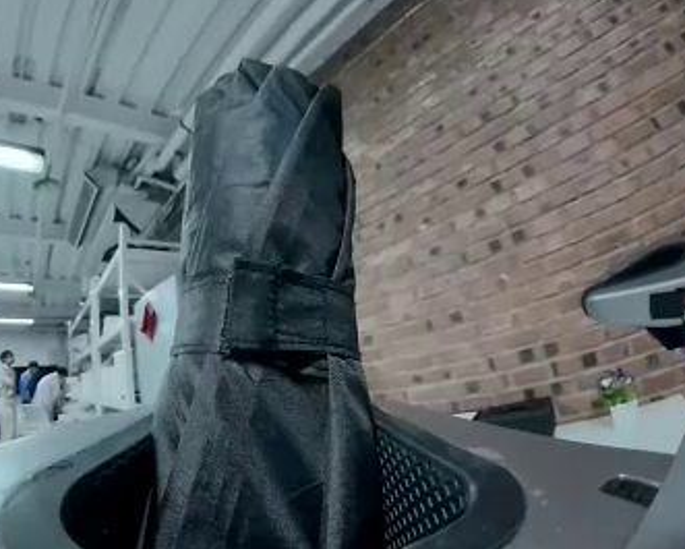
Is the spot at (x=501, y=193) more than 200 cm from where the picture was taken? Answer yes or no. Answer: No.
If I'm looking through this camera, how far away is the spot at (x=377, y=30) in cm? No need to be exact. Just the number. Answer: 124
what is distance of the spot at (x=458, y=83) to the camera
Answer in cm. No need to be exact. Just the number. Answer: 105
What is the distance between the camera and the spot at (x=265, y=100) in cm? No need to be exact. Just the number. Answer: 11
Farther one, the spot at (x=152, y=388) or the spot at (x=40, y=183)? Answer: spot at (x=40, y=183)
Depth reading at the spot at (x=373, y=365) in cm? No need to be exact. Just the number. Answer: 125
